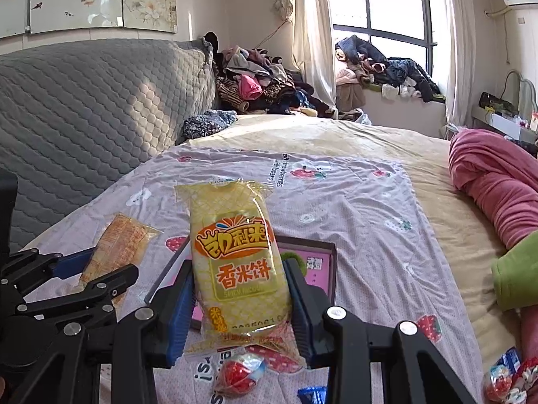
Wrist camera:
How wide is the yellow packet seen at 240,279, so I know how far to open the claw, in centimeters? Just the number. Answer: 3.7
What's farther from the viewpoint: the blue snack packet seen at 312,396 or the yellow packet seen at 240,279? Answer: blue snack packet
